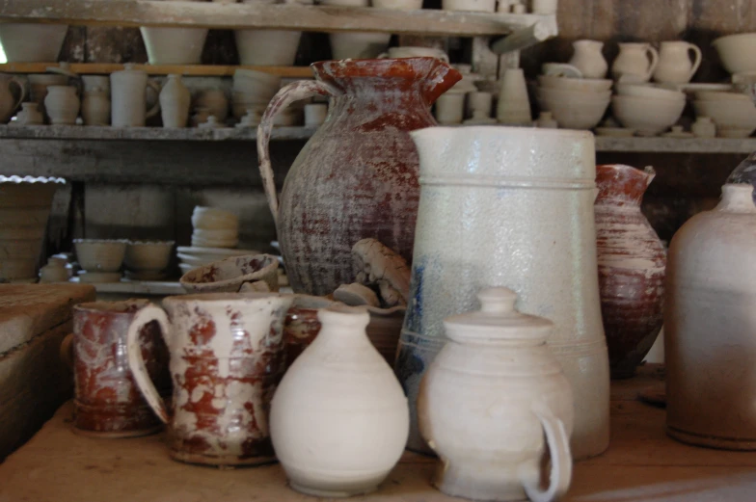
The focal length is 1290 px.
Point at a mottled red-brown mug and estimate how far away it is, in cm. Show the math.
Pixel: (216, 374)
Edge pixels: (216, 464), (218, 293)
Apparent size = √((218 − 216)² + (464 − 293)²) = 171 px
Physical size ≈ 11.9 cm
Distance from the camera = focal length × physical size ÷ apparent size = 1290 × 11.9 ÷ 171 = 89.8 cm
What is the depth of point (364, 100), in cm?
126.7
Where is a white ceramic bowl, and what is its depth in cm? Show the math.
Pixel: (646, 113)
Edge pixels: (611, 109), (681, 115)
Apparent size = √((681 − 611)² + (115 − 109)²) = 70 px
Physical size ≈ 12.2 cm
Distance from the camera = focal length × physical size ÷ apparent size = 1290 × 12.2 ÷ 70 = 224.8 cm
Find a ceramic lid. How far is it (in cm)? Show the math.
Pixel: (497, 321)
Edge pixels: (444, 321), (553, 323)
Apparent size = √((553 − 444)² + (323 − 321)²) = 109 px
Physical size ≈ 7.0 cm
Distance from the camera = focal length × physical size ÷ apparent size = 1290 × 7.0 ÷ 109 = 82.8 cm
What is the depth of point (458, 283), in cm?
91.6
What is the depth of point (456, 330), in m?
0.830
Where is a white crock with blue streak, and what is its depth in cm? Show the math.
Pixel: (510, 248)
Edge pixels: (481, 126), (574, 456)
Apparent size = √((574 − 481)² + (456 − 126)²) = 343 px
Physical size ≈ 24.3 cm
Distance from the camera = focal length × physical size ÷ apparent size = 1290 × 24.3 ÷ 343 = 91.4 cm
